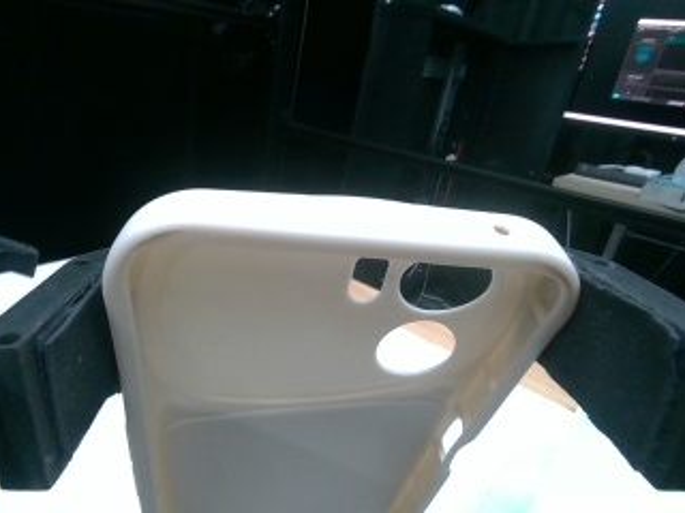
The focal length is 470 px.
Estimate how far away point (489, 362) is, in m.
0.094
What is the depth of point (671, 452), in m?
0.068
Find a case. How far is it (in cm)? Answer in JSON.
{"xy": [283, 424], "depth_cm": 9.7}
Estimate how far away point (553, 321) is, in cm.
8.4
